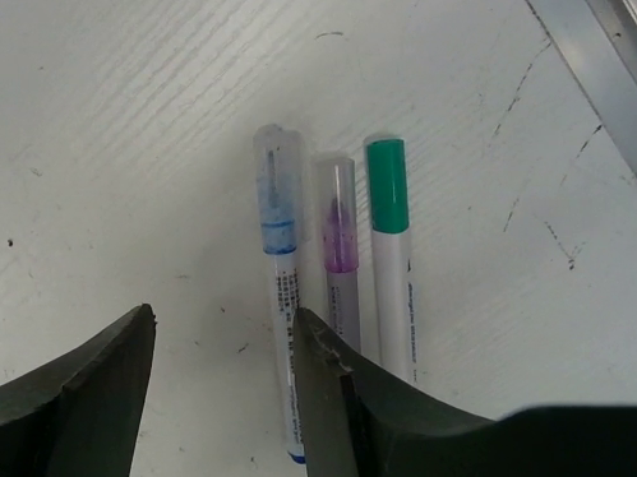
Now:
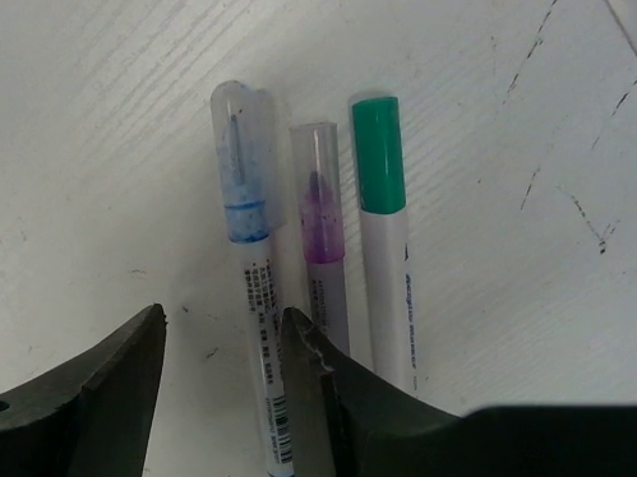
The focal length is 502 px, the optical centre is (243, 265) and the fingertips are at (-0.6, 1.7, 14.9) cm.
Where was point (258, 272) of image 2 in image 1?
[287, 279]
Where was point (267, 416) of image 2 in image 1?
[290, 401]
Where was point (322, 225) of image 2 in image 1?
[340, 241]
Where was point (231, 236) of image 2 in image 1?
[266, 249]
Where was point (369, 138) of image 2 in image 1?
[380, 172]
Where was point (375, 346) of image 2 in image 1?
[382, 343]
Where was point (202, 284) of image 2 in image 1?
[238, 288]
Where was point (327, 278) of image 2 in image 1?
[343, 285]
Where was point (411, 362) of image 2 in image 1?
[412, 358]
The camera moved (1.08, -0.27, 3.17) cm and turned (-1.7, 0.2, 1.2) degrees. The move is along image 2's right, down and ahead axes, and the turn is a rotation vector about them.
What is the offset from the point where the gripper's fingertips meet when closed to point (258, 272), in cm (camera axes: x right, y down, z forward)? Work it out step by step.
Same point in image 1: (287, 279)
Lens distortion: small
Corrected for the turn = (287, 279) rotated by (1.7, -0.2, -1.2) degrees = (285, 263)
Parallax in x = 285 − 258 = 27 px
Pixels from centre = 285 − 243 = 42 px
Depth = (focal length × move right − pixels from centre × move ahead) / parallax = (502 × 1.08 − 42 × 3.17) / 27 = (542.16 − 133.14) / 27 = 409.02 / 27 = 15.1 cm
Right of the camera = (x − centre x) × depth / focal length = (258 − 243) × 15.1 / 502 = 0.5 cm
Down from the camera = (y − centre y) × depth / focal length = (272 − 265) × 15.1 / 502 = 0.2 cm
Offset = (right, down, depth) − fingertips = (0.5, 0.2, 15.1) − (-0.6, 1.7, 14.9) = (1.1, -1.5, 0.2) cm
Between the fingers? maybe
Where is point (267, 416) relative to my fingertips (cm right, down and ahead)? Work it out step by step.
Same point in image 1: (290, 401)
Lens distortion: small
Corrected for the turn = (290, 401) rotated by (1.7, -0.2, -1.2) degrees = (291, 384)
Parallax in y = 384 − 416 = -32 px
Pixels from centre = 384 − 265 = 119 px
Depth = (focal length × move down − pixels from centre × move ahead) / parallax = (502 × (-0.27) − 119 × 3.17) / (-32) = (-135.54 − 377.23) / (-32) = -512.77 / (-32) = 16.0 cm
Right of the camera = (x − centre x) × depth / focal length = (267 − 243) × 16.0 / 502 = 0.8 cm
Down from the camera = (y − centre y) × depth / focal length = (416 − 265) × 16.0 / 502 = 4.8 cm
Offset = (right, down, depth) − fingertips = (0.8, 4.8, 16.0) − (-0.6, 1.7, 14.9) = (1.4, 3.1, 1.1) cm
Between the fingers? no
